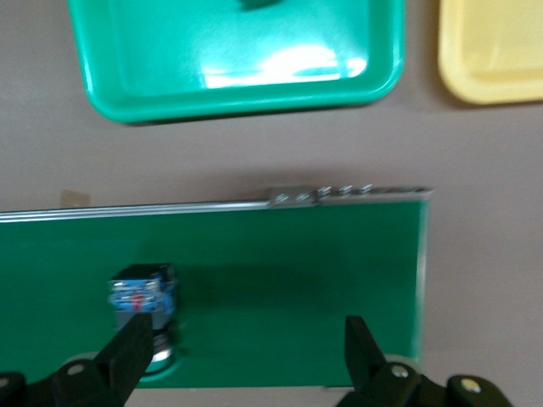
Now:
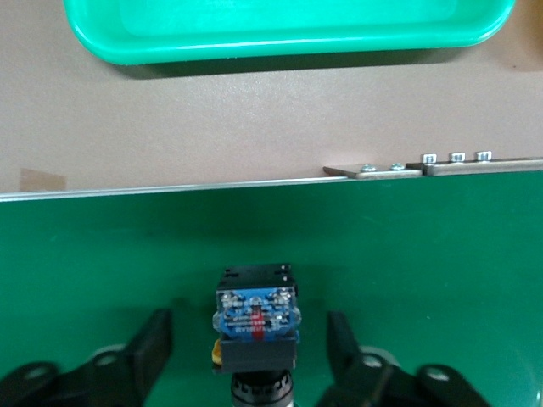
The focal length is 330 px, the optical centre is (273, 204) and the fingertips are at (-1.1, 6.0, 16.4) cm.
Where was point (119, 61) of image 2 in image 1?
[120, 119]
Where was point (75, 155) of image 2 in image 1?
[95, 180]
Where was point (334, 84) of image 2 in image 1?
[276, 126]
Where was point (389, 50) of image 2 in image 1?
[309, 107]
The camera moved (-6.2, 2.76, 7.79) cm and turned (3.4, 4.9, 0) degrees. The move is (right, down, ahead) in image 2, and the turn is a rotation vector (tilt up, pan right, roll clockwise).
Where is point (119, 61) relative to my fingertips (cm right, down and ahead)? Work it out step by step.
In image 1: (120, 119)
Lens distortion: small
Without the rotation = (120, 119) rotated by (-3.4, -4.9, 0) degrees = (87, 136)
Disparity in y = 136 − 61 = 75 px
Pixels from centre = 136 − 204 = -68 px
Depth = (focal length × move down − pixels from centre × move ahead) ÷ disparity = (330 × 2.76 − (-68) × 7.79) ÷ 75 = (910.8 − (-529.72)) ÷ 75 = 1440.52 ÷ 75 = 19.2 cm
Right of the camera ≈ -9.1 cm
Down from the camera ≈ -8.5 cm
From the fingertips = (right, down, depth) − fingertips = (-9.1, -8.5, 19.2) − (-1.1, 6.0, 16.4) = (-8.0, -14.5, 2.8) cm
Would closing now pinch that exact spot? no
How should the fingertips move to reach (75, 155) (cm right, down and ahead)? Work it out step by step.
In image 1: (95, 180)
Lens distortion: small
Without the rotation = (95, 180) rotated by (-3.4, -4.9, 0) degrees = (57, 199)
Disparity in y = 199 − 155 = 44 px
Pixels from centre = 199 − 204 = -5 px
Depth = (focal length × move down − pixels from centre × move ahead) ÷ disparity = (330 × 2.76 − (-5) × 7.79) ÷ 44 = (910.8 − (-38.95)) ÷ 44 = 949.75 ÷ 44 = 21.6 cm
Right of the camera ≈ -13.2 cm
Down from the camera ≈ -3.3 cm
From the fingertips = (right, down, depth) − fingertips = (-13.2, -3.3, 21.6) − (-1.1, 6.0, 16.4) = (-12.1, -9.3, 5.2) cm
Would closing now pinch that exact spot? no
